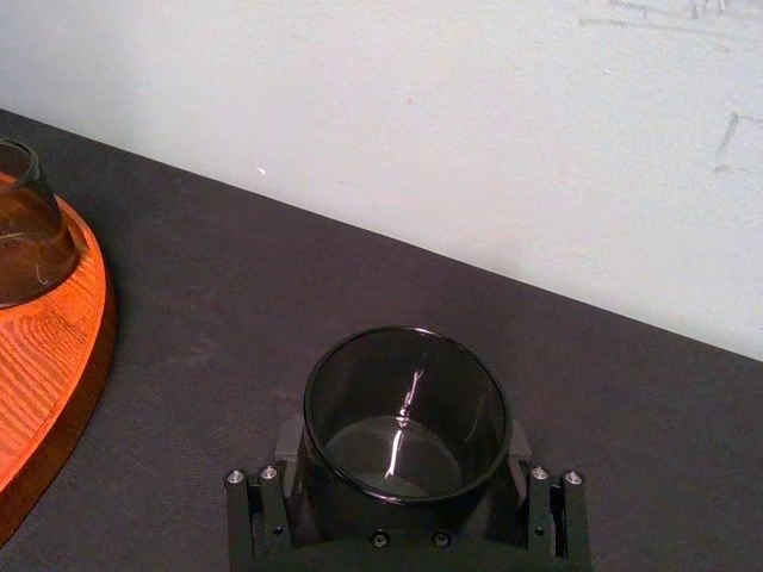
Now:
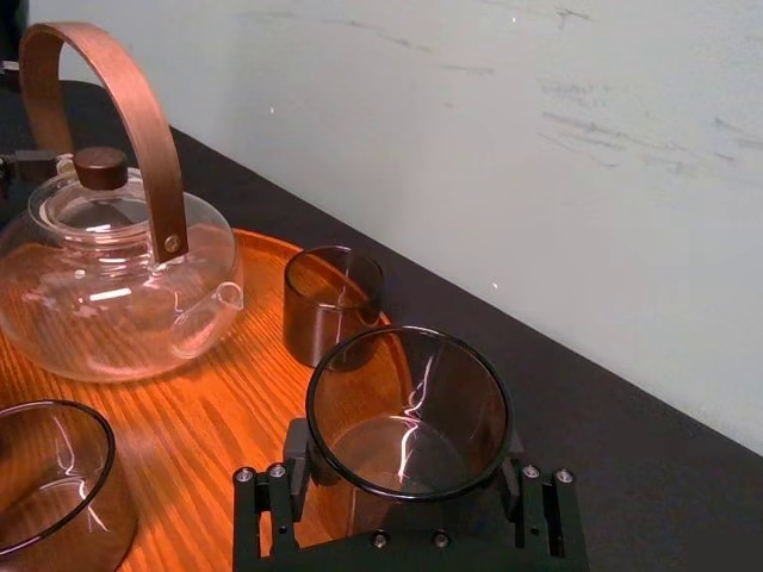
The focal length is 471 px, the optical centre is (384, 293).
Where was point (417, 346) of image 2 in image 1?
moved
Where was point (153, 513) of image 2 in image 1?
out of view
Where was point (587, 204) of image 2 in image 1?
[302, 38]
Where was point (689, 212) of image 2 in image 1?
[406, 17]
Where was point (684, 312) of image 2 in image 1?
[440, 152]
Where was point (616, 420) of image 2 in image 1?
[388, 295]
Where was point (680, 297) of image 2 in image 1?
[429, 134]
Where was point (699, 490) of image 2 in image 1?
[474, 351]
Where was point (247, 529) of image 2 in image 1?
on the gripper
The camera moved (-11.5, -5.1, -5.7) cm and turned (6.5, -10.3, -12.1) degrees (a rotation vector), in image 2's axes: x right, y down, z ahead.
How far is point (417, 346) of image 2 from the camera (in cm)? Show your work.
Match in image 1: it moved, so can't triangulate
Depth by eye ≈ 18.7 cm
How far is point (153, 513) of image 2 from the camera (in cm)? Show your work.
Match in image 1: out of view, so can't triangulate
Depth by eye ≈ 22.9 cm
